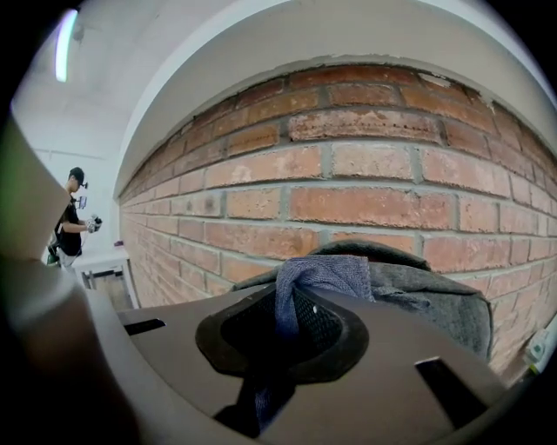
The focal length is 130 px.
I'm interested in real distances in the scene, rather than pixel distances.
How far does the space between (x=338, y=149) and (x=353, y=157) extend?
0.022 meters

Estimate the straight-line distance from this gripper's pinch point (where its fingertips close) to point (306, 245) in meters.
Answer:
0.079

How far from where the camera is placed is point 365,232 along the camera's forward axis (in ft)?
0.474

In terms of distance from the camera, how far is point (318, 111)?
0.160 m

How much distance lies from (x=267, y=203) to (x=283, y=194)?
0.092ft

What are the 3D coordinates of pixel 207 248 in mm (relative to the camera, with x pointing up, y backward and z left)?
(-56, -250, 159)

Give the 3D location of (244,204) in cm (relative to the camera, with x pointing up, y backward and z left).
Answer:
(2.8, -21.1, 6.5)

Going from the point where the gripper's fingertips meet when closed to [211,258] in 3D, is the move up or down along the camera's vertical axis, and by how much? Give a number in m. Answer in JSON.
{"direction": "down", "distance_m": 0.023}

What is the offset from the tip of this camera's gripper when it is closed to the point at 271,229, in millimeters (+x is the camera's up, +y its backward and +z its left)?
(42, -86, 12)

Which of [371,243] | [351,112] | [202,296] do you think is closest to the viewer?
[371,243]

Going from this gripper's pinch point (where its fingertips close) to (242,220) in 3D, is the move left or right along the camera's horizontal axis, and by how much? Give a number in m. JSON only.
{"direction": "left", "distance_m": 0.062}

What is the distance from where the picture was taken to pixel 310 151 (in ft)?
0.551

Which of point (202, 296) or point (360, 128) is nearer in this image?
point (360, 128)

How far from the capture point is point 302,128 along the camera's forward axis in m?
0.170

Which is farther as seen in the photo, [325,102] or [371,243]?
[325,102]

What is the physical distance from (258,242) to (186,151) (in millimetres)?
331

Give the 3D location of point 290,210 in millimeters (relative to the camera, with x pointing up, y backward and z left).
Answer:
(15, -181, -9)

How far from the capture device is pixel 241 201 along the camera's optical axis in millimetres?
213

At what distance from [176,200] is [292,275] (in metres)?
0.383

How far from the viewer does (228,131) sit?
0.741 ft

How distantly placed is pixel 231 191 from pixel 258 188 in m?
0.056

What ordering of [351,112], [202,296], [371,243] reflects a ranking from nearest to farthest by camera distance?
[371,243], [351,112], [202,296]

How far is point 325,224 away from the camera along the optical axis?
0.536 ft

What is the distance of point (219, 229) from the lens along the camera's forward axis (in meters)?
0.234

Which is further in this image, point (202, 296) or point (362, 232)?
point (202, 296)

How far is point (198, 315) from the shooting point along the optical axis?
50 millimetres

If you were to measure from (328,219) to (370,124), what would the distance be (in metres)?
0.144
